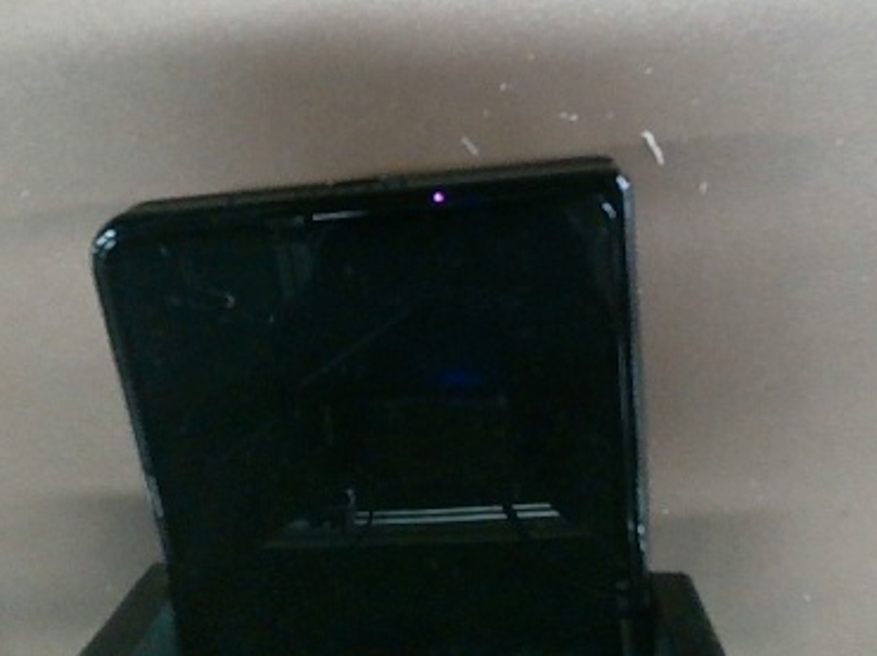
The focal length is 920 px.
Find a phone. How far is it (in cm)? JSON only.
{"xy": [380, 372], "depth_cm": 12.4}
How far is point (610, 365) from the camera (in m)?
0.124
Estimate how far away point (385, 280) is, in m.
0.120
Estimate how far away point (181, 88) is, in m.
0.146
